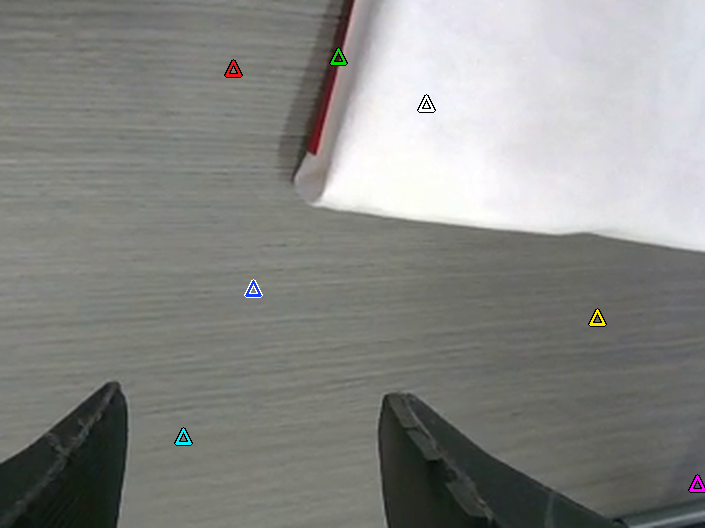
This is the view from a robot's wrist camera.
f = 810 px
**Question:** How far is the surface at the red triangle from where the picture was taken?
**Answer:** Approx. 10.1 inches

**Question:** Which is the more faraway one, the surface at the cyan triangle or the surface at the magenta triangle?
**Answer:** The surface at the magenta triangle

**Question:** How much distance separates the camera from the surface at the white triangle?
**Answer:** Approx. 10.9 inches

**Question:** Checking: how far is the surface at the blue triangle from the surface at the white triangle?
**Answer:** Approx. 3.6 inches

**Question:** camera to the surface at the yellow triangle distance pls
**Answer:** Approx. 15.8 inches

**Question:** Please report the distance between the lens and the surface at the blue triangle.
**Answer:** Approx. 11.9 inches

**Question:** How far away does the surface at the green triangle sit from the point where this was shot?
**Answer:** Approx. 10.6 inches

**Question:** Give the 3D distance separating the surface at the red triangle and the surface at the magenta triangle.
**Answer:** Approx. 17.0 inches

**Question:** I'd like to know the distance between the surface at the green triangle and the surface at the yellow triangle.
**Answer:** Approx. 8.0 inches

